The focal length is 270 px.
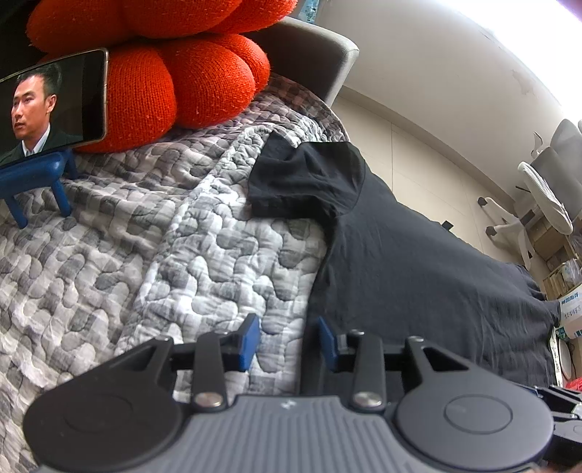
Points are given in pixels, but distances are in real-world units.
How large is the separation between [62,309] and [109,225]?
0.266 ft

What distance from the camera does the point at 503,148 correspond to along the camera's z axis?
1552 mm

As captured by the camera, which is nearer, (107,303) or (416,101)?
(107,303)

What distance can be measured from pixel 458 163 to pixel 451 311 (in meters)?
2.161

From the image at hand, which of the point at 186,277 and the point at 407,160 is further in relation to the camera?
the point at 407,160

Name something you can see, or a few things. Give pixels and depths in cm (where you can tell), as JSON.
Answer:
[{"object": "orange knot cushion", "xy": [163, 80], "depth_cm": 21.2}, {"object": "grey quilted blanket", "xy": [145, 254], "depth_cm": 19.1}, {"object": "black T-shirt", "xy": [418, 276], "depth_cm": 24.7}, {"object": "blue stand", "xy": [32, 178]}]

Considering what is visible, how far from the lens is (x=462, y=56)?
1.217 meters

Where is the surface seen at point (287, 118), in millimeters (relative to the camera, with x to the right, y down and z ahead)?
(-1, -211, 379)

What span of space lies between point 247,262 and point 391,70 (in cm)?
203.7

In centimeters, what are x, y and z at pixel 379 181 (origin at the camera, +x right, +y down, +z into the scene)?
(12.1, -9.8, 33.4)

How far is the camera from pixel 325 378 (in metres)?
0.163

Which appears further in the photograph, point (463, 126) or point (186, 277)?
point (463, 126)

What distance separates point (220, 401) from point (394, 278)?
0.670 ft

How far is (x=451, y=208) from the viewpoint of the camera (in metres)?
1.334

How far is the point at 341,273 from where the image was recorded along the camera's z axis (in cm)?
20.8

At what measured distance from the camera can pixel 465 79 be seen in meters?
1.340

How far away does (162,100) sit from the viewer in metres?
0.217

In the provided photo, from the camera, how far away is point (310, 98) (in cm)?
43.4
